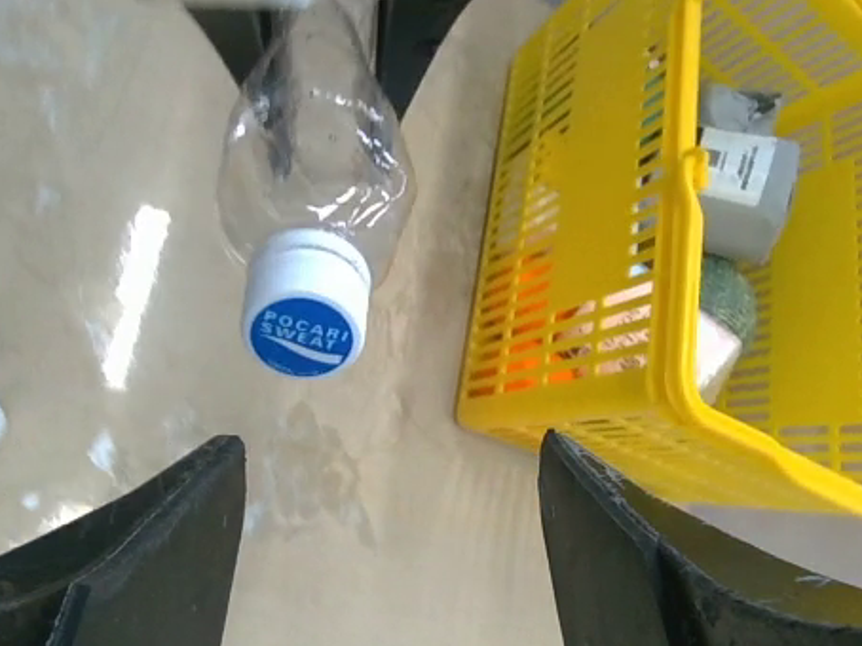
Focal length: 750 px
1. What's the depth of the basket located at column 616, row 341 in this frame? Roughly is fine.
approx. 457 millimeters
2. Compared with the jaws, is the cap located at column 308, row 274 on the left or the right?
left
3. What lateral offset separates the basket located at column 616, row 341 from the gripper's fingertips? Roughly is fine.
right 135 millimeters
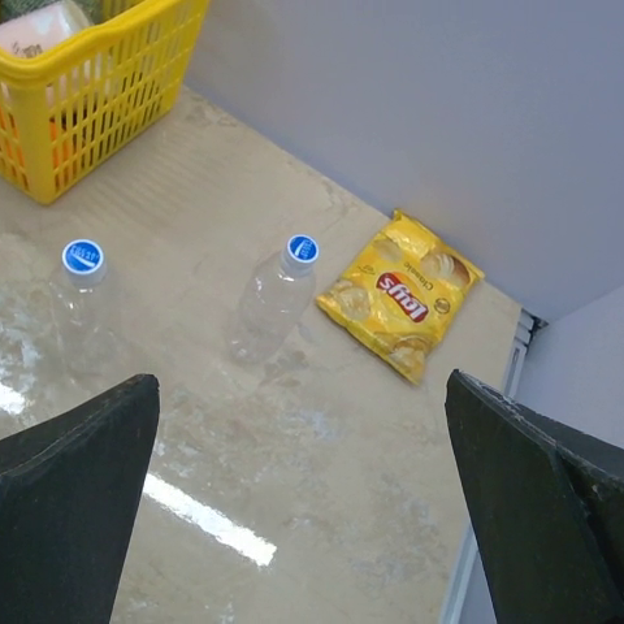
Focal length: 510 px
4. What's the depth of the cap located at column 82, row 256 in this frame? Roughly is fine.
approx. 382 millimeters
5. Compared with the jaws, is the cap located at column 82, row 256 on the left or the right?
left
